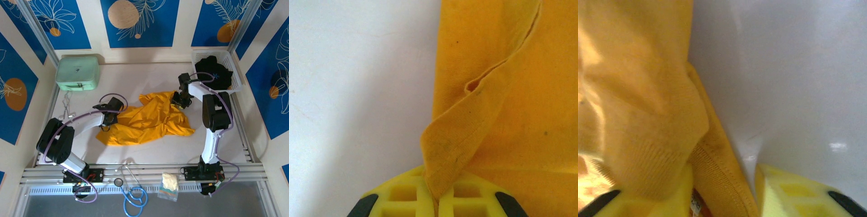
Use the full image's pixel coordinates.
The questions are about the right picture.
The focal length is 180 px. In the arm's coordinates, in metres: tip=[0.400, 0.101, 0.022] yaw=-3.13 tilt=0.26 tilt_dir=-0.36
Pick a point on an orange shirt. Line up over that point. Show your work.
Orange shirt: pixel (637, 104)
Going straight down, the gripper lands at: (724, 171)
Error right in the picture ≈ -0.028 m
Error up in the picture ≈ 0.043 m
Picture right, in the arm's axes = (cos(yaw), sin(yaw)) = (cos(-3.13), sin(-3.13)) = (-1.000, -0.012)
Picture up, in the arm's axes = (-sin(yaw), cos(yaw)) = (0.012, -1.000)
Move = error right * picture right + error up * picture up = -0.028 * (-1.000, -0.012) + 0.043 * (0.012, -1.000) = (0.029, -0.043) m
Goal = tip + move = (0.400, 0.101) + (0.029, -0.043) = (0.429, 0.058) m
Length of the move = sqrt(0.029^2 + (-0.043)^2) = 0.052 m
Lined up before the move (within 0.02 m)? 0.052 >= 0.02, so no
